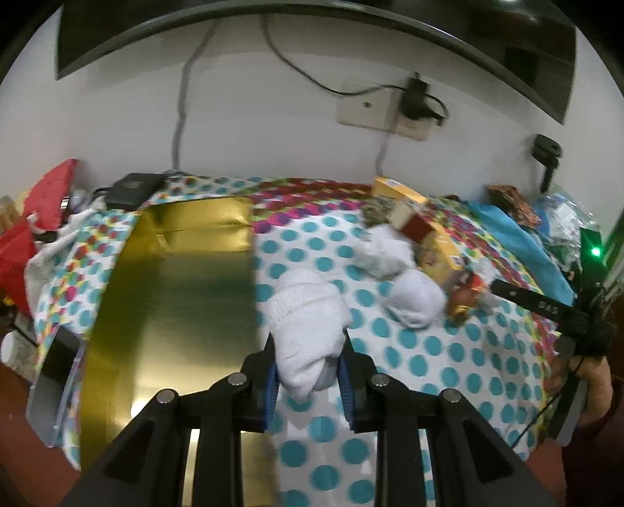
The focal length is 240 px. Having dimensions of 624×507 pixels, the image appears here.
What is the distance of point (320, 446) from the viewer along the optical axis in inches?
6.26

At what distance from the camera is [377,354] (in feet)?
0.72

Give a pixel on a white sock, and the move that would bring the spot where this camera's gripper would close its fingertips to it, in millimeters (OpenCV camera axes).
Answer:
(308,323), offset (0, -10, -25)

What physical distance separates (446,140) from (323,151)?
25.2 centimetres

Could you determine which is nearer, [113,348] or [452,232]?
[113,348]

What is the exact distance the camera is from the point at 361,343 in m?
0.23

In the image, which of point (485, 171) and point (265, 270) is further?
point (485, 171)

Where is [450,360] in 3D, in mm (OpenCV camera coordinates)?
(157, 100, 217)

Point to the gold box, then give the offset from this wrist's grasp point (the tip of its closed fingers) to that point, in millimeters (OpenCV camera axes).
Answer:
(176, 296), offset (-147, -4, 106)

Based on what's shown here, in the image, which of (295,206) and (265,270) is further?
(295,206)

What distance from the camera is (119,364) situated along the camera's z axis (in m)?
0.17

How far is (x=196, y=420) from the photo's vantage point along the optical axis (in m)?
0.06

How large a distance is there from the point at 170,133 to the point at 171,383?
1.381ft

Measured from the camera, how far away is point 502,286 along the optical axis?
0.683ft

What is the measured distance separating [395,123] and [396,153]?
0.07 metres

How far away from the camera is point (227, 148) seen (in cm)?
38.4

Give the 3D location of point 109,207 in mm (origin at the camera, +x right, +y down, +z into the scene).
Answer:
(-374, -117, 322)

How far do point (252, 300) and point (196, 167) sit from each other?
325mm

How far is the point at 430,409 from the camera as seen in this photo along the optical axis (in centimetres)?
6.4
